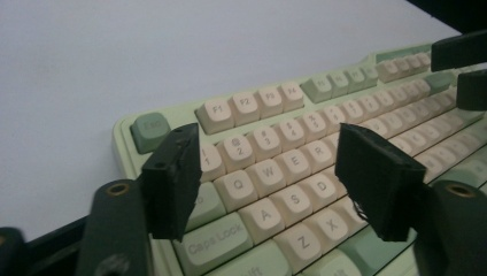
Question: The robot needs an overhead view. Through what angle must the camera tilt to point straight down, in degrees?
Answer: 40

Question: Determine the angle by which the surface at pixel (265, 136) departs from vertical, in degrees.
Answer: 81

